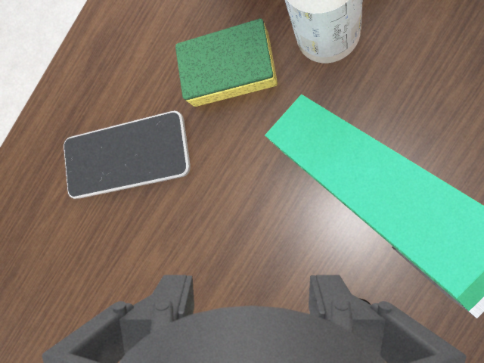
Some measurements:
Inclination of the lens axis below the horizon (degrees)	74
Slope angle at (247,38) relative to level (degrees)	0
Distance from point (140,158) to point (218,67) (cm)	13
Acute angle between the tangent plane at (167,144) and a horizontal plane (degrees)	0
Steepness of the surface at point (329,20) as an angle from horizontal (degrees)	90
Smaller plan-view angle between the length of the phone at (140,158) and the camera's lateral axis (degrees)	9
